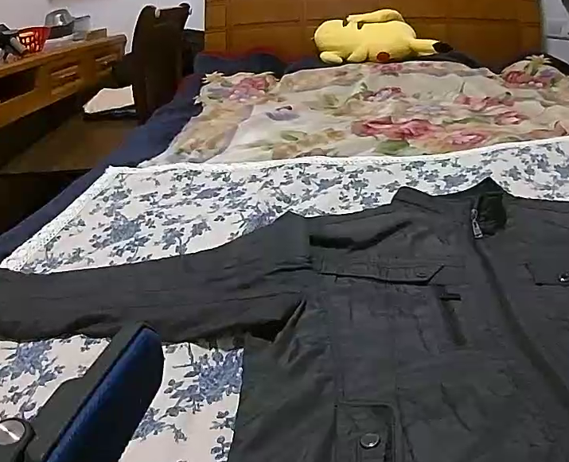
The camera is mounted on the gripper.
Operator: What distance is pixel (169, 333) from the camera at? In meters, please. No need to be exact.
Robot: about 0.49 m
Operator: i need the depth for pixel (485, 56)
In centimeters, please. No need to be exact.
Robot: about 188 cm
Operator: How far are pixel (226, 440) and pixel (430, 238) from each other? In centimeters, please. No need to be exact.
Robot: about 38 cm
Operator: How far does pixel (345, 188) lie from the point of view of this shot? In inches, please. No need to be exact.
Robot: about 32 in
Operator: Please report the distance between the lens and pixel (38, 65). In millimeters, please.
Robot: about 1393 mm
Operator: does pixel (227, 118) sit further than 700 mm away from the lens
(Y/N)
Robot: Y
